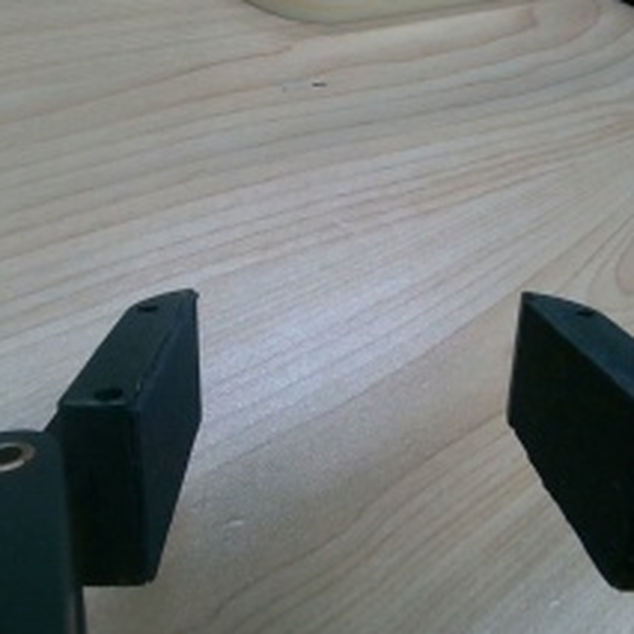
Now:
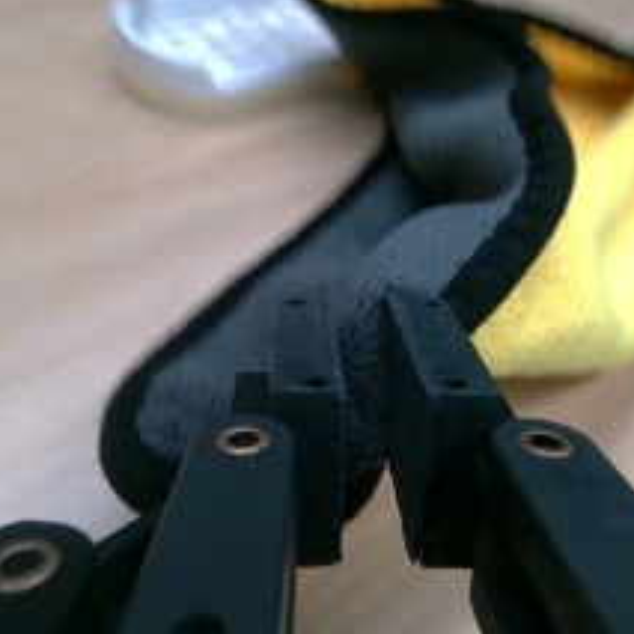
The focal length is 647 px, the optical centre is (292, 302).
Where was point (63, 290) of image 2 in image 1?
[175, 187]
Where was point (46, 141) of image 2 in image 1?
[139, 24]
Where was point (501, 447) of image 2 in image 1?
on the gripper
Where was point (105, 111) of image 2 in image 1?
[202, 1]
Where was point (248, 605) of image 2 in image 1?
on the gripper
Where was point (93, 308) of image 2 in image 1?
[211, 210]
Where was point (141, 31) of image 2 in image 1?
out of view
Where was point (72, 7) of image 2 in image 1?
out of view
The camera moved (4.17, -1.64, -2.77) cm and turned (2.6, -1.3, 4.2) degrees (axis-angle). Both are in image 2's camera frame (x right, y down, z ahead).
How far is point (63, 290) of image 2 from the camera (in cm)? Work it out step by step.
Same point in image 1: (175, 187)
Lens distortion: small
Corrected for the turn = (175, 187) rotated by (-2.6, 1.3, -4.2) degrees = (184, 226)
Parallax in x = 184 - 63 = 121 px
Pixels from centre = 184 - 292 = -108 px
Depth = (focal length * move right - pixels from centre * move ahead) / parallax = (647 * 4.17 - (-108) * (-2.77)) / 121 = (2697.99 - 299.16) / 121 = 2398.83 / 121 = 19.8 cm
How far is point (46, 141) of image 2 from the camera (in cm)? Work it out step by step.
Same point in image 1: (139, 24)
Lens distortion: small
Corrected for the turn = (139, 24) rotated by (-2.6, 1.3, -4.2) degrees = (139, 71)
Parallax in x = 139 - 46 = 93 px
Pixels from centre = 139 - 292 = -153 px
Depth = (focal length * move right - pixels from centre * move ahead) / parallax = (647 * 4.17 - (-153) * (-2.77)) / 93 = (2697.99 - 423.81) / 93 = 2274.18 / 93 = 24.5 cm
